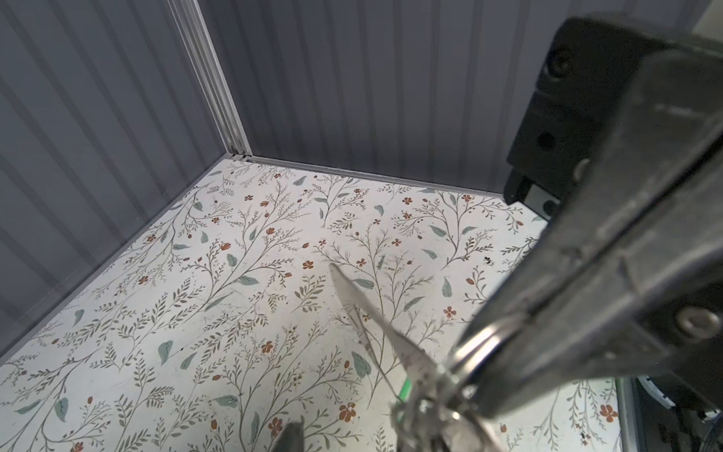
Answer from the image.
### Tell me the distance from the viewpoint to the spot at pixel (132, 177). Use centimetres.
59.9

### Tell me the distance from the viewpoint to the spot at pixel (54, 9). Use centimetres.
46.7

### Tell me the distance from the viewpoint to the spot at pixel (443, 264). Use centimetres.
46.9

